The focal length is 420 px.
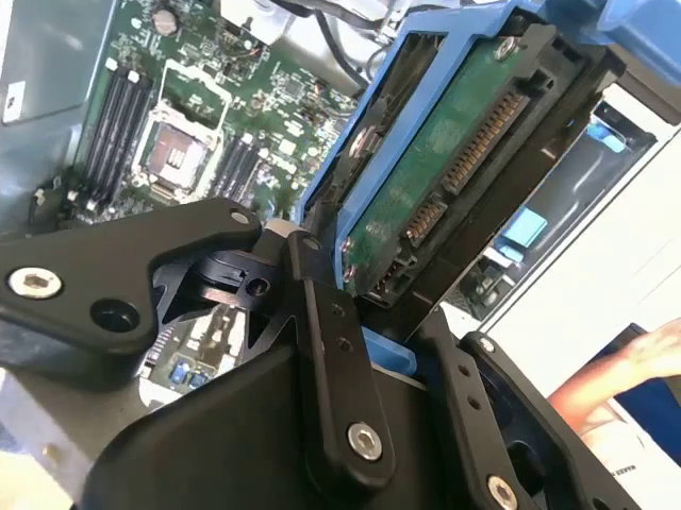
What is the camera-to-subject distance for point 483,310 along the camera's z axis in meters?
0.373

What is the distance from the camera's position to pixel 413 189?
4.28 inches

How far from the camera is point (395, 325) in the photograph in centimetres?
11.1

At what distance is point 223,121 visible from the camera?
1.415ft

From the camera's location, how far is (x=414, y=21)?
0.158 m

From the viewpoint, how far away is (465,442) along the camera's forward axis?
78 millimetres

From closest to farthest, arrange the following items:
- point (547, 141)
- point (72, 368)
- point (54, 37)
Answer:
1. point (72, 368)
2. point (547, 141)
3. point (54, 37)

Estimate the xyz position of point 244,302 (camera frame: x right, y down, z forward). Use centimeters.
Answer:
(-2.5, 1.3, 11.1)

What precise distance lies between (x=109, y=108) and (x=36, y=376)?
0.437 m

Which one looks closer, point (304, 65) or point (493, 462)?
point (493, 462)

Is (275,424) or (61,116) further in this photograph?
(61,116)

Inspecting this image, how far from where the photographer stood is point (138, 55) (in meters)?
0.403

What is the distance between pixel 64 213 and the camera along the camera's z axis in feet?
1.554

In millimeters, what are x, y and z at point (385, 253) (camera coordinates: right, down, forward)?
(12, 0, 109)

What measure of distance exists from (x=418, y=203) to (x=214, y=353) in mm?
408

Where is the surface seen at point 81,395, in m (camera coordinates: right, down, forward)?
(-0.039, 0.022, 0.064)

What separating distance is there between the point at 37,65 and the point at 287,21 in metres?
0.185

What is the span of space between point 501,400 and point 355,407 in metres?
0.054

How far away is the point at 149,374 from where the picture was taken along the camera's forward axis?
0.403 m

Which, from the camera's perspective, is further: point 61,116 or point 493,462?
point 61,116

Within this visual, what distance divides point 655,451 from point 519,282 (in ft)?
2.369

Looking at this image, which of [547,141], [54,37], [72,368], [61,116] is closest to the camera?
[72,368]
